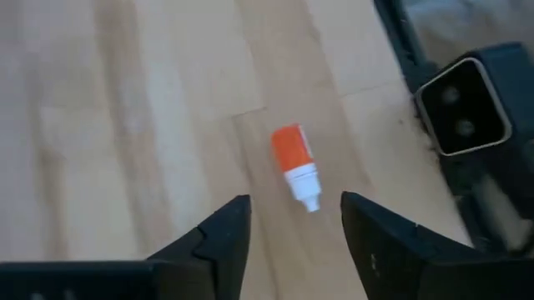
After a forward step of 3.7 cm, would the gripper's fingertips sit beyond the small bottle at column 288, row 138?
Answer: nope
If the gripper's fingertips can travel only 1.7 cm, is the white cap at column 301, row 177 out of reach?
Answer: yep
